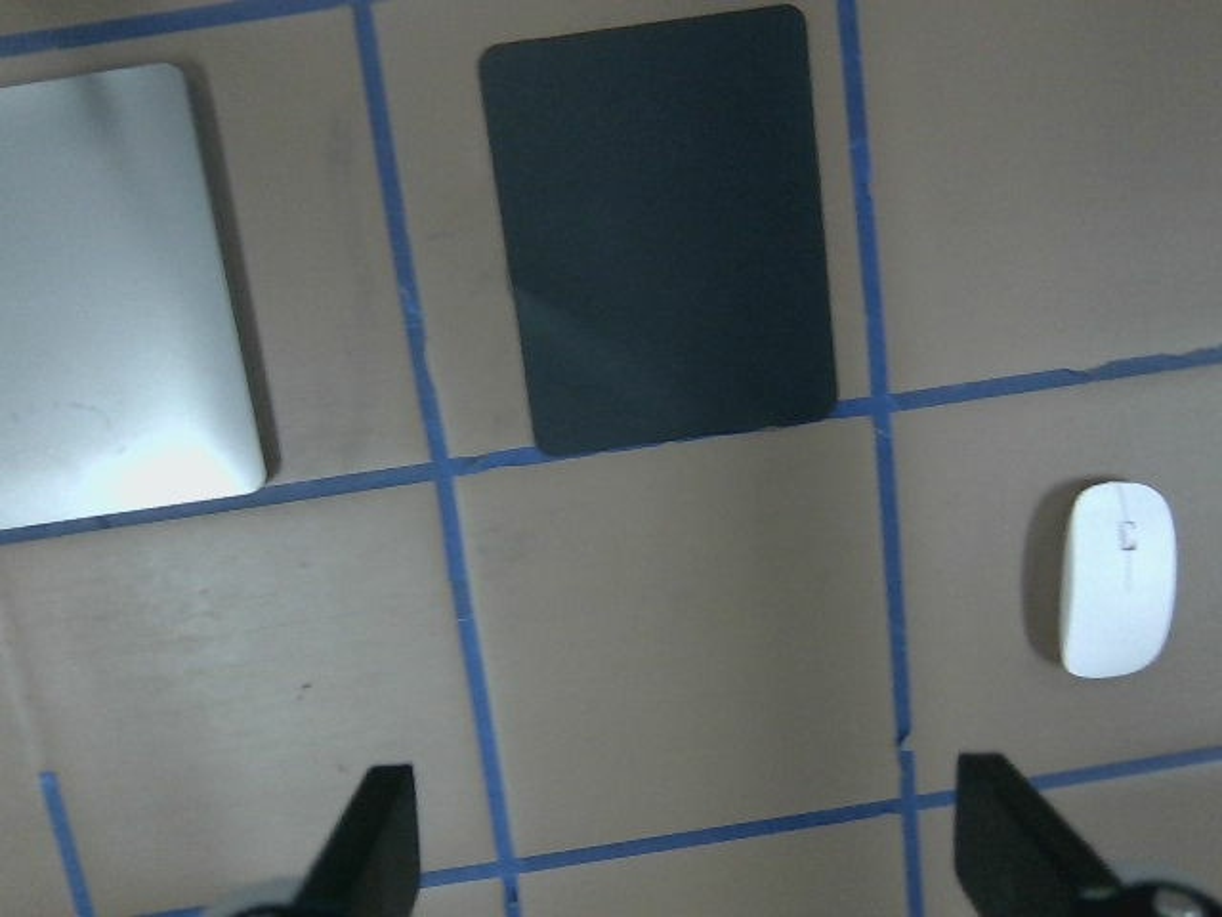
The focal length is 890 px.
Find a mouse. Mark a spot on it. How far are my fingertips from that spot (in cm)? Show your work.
Where the fingertips would meet: at (680, 778), depth ≈ 16.0 cm
Mouse: at (1117, 574), depth ≈ 48.7 cm
Ahead = object depth - fingertip depth = 48.7 - 16.0 = 32.7 cm
Right of the fingertips ≈ 26.4 cm
Down from the fingertips ≈ 0.6 cm
Total distance = √(ahead² + right² + down²) = √(32.7² + 26.4² + 0.6²) = 42.0 cm
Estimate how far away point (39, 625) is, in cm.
48.0
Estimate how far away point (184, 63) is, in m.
0.430
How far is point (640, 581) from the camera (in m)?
0.492
